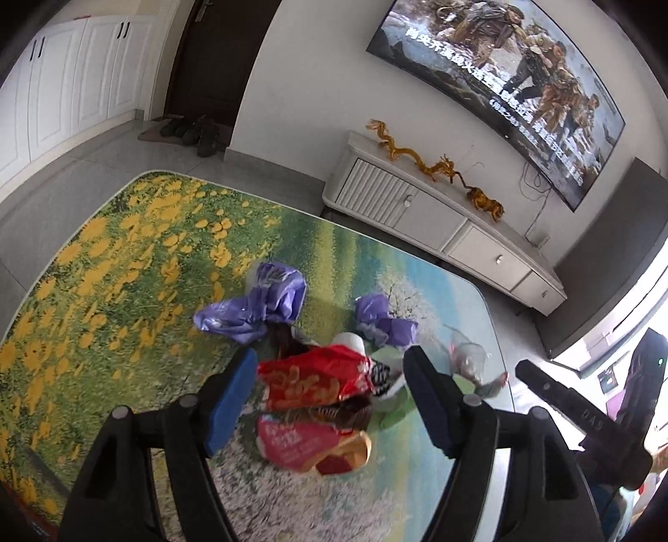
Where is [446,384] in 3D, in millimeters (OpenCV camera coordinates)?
(41, 37, 80)

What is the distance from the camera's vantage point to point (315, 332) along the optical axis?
0.22 meters

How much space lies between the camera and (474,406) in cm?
6.6

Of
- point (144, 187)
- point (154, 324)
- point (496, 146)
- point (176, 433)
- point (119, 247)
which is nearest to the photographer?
point (176, 433)

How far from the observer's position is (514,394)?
94.9 cm

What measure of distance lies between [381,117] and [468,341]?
1.10m

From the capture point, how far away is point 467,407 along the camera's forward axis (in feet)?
0.22

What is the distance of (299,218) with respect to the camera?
0.33 metres

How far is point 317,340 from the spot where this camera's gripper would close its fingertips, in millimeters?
92

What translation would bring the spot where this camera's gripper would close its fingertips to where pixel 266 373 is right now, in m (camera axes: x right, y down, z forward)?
(-0.038, 0.021, 0.012)

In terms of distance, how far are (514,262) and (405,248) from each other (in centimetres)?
64.9

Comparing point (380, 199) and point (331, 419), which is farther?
point (380, 199)

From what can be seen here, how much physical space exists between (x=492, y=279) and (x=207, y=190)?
1472 millimetres

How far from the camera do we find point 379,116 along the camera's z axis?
3.294 feet

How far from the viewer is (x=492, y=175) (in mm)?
1111

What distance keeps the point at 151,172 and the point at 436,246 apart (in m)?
1.18

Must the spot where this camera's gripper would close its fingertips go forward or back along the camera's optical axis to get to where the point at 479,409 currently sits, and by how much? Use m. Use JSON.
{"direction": "back", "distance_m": 0.066}

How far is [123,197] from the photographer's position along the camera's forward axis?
230 mm

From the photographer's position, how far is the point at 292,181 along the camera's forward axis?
130.9 centimetres

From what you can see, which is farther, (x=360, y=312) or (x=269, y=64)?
(x=269, y=64)

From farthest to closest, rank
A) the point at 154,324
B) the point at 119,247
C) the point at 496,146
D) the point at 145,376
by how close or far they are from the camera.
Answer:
the point at 496,146 → the point at 119,247 → the point at 154,324 → the point at 145,376

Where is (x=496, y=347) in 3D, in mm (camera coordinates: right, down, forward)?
(252, 100, 320)

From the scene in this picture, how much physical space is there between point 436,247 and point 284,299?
113.8 cm

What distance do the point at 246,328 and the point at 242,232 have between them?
0.429ft

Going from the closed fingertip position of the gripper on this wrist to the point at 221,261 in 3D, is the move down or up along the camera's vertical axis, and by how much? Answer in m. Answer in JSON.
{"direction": "up", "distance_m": 0.054}

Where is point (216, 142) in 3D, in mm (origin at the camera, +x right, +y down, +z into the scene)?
(-685, -836, 1273)

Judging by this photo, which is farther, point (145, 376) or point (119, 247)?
point (119, 247)
